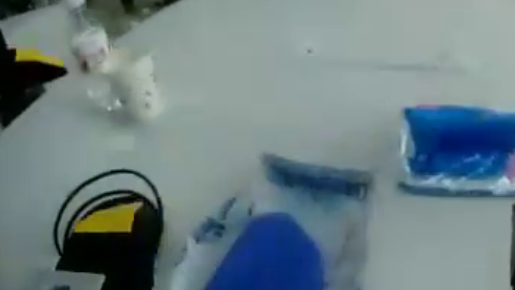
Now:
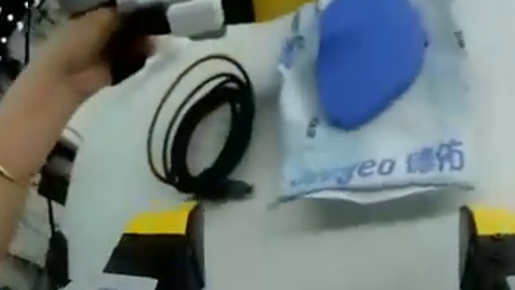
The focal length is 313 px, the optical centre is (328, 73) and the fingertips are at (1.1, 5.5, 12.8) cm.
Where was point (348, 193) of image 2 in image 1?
out of view
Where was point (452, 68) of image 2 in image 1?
out of view
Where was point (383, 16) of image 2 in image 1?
[291, 270]
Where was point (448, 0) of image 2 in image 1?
out of view
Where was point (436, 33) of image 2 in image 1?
out of view
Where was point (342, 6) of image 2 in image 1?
[266, 229]
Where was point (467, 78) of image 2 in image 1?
out of view
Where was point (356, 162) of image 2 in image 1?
out of view
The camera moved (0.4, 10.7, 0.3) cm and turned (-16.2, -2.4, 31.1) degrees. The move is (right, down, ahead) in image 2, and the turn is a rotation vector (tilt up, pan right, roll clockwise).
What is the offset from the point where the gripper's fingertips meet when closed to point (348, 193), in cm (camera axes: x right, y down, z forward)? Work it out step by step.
In image 1: out of view, so can't triangulate
Depth by eye: about 13.4 cm
Right of the camera: about 0.9 cm
Down from the camera: about 5.4 cm
From the fingertips = (right, down, depth) - fingertips = (0.9, 5.4, 13.4) - (1.1, 5.5, 12.8) = (-0.2, -0.1, 0.6) cm
Is that point where the fingertips would close? maybe
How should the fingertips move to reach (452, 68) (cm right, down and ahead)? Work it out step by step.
In image 1: out of view, so can't triangulate
Depth by eye: about 15.6 cm
Right of the camera: about 6.5 cm
Down from the camera: about -0.3 cm
From the fingertips = (right, down, depth) - fingertips = (6.5, -0.3, 15.6) - (1.1, 5.5, 12.8) = (5.4, -5.8, 2.8) cm
Is that point where the fingertips would close? no
